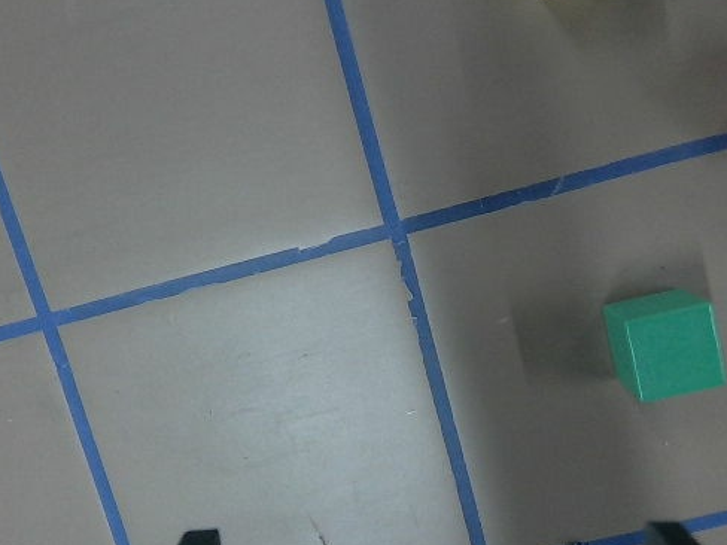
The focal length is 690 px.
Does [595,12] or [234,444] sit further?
[234,444]

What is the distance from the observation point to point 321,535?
18.35 inches

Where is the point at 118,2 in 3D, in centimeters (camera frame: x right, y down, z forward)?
(-14.9, -16.4, 42.7)

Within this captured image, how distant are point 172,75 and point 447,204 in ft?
0.61

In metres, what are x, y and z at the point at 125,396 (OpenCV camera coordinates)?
(-0.159, 0.083, 0.463)

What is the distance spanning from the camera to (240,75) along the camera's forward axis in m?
0.43

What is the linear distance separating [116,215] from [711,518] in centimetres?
43.4

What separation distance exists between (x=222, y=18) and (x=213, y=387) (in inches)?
9.17

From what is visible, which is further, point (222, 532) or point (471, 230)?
point (222, 532)

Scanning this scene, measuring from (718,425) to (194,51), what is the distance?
40.4cm

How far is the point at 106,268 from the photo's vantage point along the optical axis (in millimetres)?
451

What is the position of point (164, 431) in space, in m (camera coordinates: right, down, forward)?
(-0.134, 0.107, 0.464)

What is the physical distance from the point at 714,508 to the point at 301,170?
345 mm

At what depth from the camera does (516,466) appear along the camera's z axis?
0.45 meters

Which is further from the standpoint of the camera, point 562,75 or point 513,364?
point 513,364

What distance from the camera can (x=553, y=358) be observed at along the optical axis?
43.7 cm

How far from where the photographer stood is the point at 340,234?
1.432ft

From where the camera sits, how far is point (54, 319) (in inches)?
18.05

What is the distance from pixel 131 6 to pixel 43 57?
2.54 inches

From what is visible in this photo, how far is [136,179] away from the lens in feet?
1.45

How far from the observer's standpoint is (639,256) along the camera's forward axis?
1.393 ft
